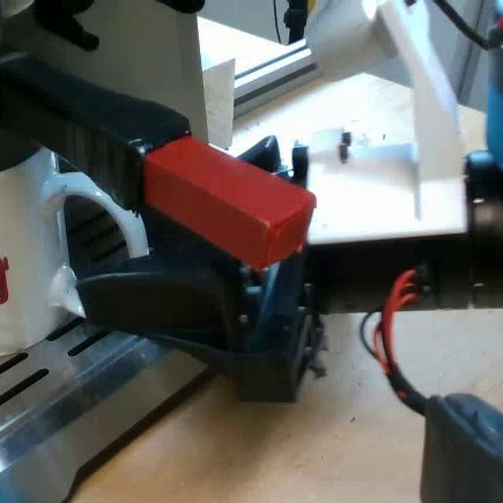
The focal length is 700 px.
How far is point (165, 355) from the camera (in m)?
0.341
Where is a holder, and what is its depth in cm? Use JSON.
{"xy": [93, 116], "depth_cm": 20.4}
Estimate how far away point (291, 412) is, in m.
0.376
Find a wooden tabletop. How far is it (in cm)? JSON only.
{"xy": [289, 474], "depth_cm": 34.5}
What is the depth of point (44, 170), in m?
0.293
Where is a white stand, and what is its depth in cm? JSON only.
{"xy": [382, 174], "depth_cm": 23.5}
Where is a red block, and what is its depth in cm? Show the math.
Position in the image: (226, 202)
Opposite edges: (143, 167), (306, 241)
Apparent size = sqrt((306 - 143)^2 + (241 - 167)^2) = 179 px
True size: about 4.9 cm
Depth = focal length * true size / apparent size = 700 * 4.9 / 179 = 19.2 cm
